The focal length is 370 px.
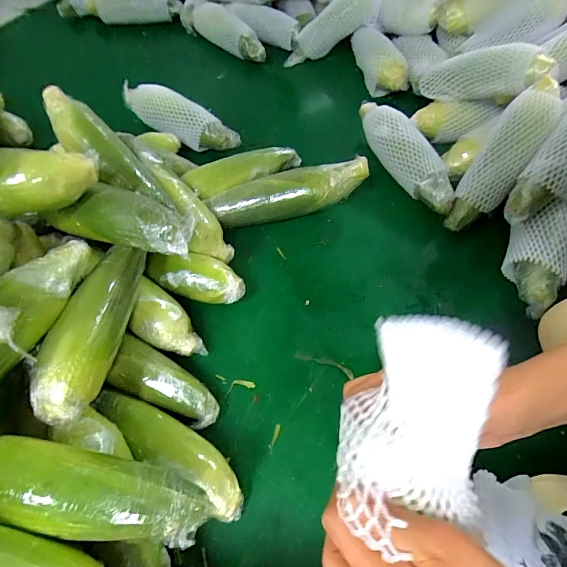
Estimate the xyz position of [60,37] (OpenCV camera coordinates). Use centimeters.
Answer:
(-62.3, -68.5, 103.8)

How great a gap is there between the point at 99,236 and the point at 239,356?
0.730 ft

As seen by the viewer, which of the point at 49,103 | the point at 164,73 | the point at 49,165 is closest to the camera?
the point at 49,165

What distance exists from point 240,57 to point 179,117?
12.82 inches

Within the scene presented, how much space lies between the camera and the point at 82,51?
1071 mm

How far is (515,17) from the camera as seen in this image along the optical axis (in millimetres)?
667

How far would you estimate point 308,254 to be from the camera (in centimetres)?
57.3

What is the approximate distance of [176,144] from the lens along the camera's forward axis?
663 mm

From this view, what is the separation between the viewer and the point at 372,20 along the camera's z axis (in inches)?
31.75

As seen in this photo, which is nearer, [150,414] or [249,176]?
[150,414]

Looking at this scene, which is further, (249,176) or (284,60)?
(284,60)

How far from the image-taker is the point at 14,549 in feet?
0.861

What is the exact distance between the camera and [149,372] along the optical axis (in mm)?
430

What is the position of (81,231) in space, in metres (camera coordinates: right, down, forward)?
(-0.235, -0.061, 0.432)

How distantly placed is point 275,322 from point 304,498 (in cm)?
21.4

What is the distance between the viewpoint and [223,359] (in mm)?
483

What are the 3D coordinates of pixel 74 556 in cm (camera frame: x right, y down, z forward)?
(-15.7, 20.5, 28.0)

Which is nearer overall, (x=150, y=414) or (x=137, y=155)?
(x=150, y=414)

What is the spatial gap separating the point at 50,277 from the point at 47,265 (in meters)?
0.016

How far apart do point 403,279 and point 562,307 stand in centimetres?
19.1

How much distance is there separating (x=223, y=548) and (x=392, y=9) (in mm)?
996

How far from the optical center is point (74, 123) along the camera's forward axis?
468 mm

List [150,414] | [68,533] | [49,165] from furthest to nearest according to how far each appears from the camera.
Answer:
1. [150,414]
2. [49,165]
3. [68,533]
